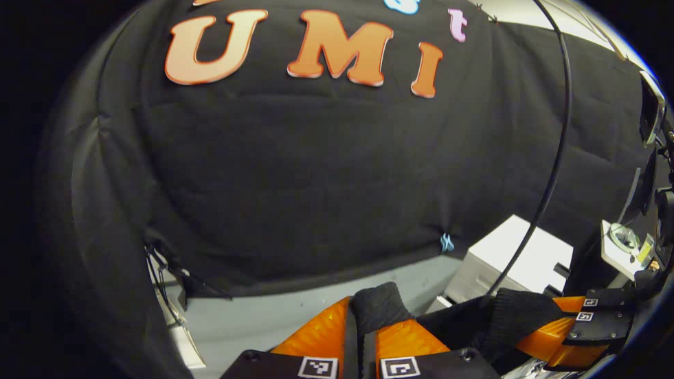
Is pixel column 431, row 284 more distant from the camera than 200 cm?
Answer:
no
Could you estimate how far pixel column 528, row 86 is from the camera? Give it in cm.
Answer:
62.6
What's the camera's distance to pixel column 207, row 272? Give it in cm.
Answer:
76.1
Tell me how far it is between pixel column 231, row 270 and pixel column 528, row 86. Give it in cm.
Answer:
164.9
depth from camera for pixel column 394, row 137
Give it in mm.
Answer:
741
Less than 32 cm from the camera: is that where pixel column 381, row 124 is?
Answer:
no
